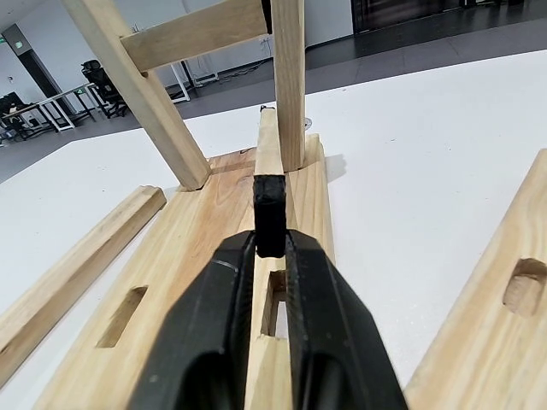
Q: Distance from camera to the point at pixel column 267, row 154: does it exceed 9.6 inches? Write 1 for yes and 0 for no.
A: 0
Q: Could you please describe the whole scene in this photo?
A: Light wooden parts with cut slots lie on a white tabletop, and some of them are joined into an upright frame. A black gripper reaches in from the bottom of the view, at a narrow wooden piece. Behind the table is a room with a dark floor, pale walls, and desks and office chairs on the left.
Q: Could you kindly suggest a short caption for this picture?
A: A black gripper works among slotted wooden parts on a white table.
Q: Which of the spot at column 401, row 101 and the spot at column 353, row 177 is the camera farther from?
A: I think the spot at column 401, row 101.
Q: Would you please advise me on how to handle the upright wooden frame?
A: Please support the frame steadily and move it gently, so the joints aren't twisted or knocked loose.
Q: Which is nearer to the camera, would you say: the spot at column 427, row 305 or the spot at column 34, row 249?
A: Closer: the spot at column 427, row 305
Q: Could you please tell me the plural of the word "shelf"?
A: It is "shelves".
